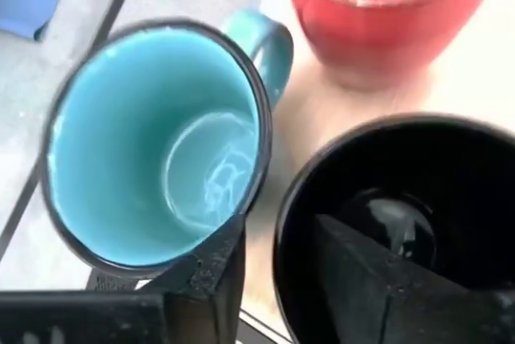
1. Which way should the end effector shift to line up with the teal mug at (154, 152), left or right?
left
2. Vertical misalignment, gripper frame, to the teal mug at (154, 152): how much and which way? Report lengths in centimeters.
1 cm up
